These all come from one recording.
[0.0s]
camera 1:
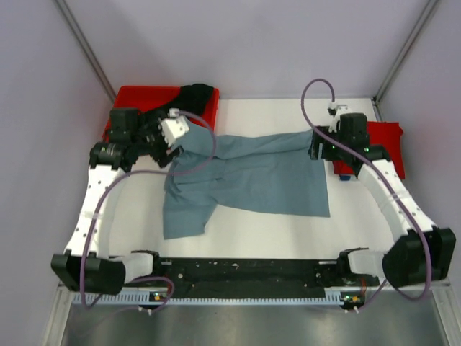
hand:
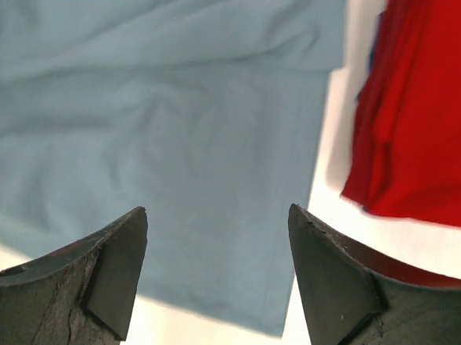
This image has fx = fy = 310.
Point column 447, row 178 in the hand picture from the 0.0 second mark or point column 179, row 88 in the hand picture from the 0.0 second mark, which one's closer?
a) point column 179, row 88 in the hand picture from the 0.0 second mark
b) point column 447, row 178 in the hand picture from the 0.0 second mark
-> b)
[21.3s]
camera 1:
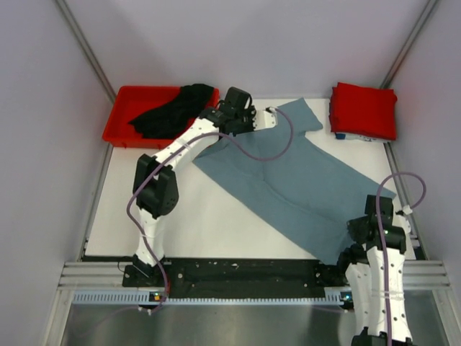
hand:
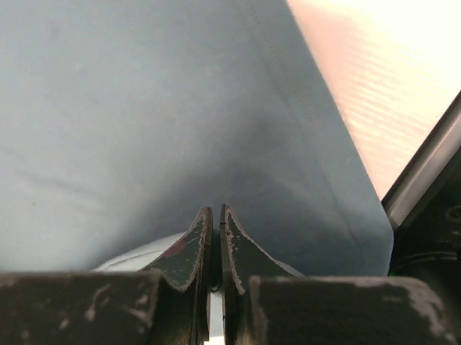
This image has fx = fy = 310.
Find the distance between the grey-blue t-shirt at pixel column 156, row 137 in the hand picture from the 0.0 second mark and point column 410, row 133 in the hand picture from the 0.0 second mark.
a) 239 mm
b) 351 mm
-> a)
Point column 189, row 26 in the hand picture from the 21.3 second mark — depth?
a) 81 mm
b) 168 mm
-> b)
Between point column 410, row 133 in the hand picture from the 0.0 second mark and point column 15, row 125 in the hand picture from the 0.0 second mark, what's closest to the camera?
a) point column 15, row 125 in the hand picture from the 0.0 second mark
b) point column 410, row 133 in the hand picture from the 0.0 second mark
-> b)
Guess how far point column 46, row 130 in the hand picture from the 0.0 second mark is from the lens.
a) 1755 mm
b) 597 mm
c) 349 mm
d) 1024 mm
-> c)
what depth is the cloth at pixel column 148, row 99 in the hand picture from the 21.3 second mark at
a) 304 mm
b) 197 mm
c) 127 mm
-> b)
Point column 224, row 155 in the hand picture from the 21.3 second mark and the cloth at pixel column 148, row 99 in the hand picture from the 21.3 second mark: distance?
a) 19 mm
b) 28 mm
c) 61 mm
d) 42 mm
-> c)
